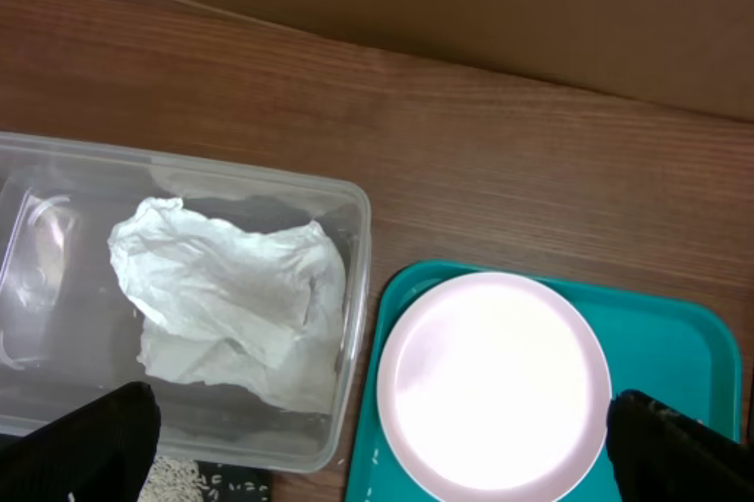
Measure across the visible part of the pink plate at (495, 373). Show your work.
Actual span ≈ 18.8 cm
Edge pixels: (377, 387), (609, 387)
Span in the image = 609 − 377 = 232 px
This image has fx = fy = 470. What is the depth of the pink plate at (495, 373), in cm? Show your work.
Depth = focal length × actual span / span in the image = 470 × 18.8 / 232 = 38.1 cm
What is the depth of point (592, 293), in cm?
40.2
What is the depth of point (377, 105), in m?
0.442
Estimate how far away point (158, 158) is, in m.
0.325
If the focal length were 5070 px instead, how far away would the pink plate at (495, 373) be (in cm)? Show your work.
Depth = focal length × actual span / span in the image = 5070 × 18.8 / 232 = 410.8 cm
